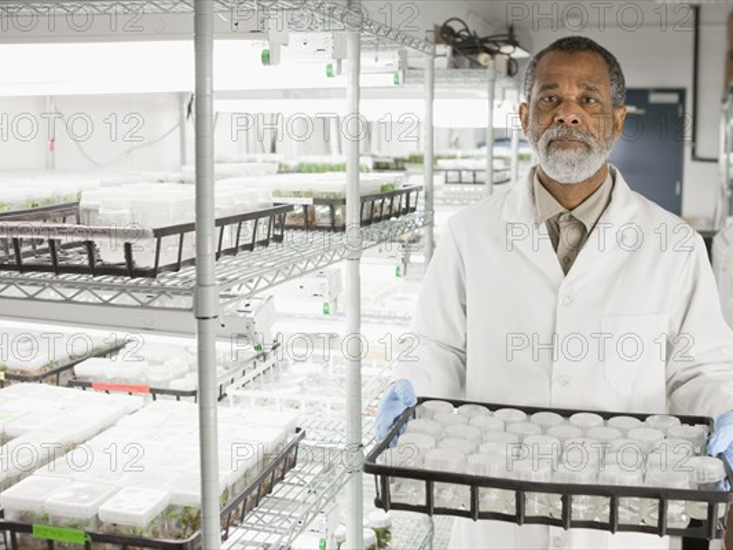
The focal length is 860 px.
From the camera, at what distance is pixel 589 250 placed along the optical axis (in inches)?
80.8

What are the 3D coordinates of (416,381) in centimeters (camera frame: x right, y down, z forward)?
(12, 26, 213)

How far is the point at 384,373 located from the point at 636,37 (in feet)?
26.1

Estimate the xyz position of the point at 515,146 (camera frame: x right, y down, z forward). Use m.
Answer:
(0.87, -0.75, 5.05)

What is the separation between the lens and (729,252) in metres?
3.74

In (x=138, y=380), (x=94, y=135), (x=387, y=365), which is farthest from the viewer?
(x=94, y=135)

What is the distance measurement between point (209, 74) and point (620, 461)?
103 cm

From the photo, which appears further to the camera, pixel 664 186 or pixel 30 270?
pixel 664 186

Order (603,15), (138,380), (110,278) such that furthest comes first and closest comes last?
(603,15) → (138,380) → (110,278)

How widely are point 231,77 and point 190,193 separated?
2.49ft

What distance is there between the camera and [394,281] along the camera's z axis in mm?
4027

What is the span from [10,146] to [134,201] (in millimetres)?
1945

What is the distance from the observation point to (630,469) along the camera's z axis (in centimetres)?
160

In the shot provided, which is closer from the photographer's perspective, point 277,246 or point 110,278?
point 110,278

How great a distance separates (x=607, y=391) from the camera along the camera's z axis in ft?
6.86

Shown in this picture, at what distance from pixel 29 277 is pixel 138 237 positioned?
11.2 inches

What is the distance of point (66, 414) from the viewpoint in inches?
85.7

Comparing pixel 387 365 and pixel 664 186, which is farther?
pixel 664 186

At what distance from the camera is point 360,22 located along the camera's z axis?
2213 millimetres

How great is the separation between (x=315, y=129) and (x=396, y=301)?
2.81 m

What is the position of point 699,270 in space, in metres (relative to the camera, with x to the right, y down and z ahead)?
(0.81, -0.01, 2.09)

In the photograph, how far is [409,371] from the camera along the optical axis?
2137 millimetres

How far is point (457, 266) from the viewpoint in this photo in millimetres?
2266
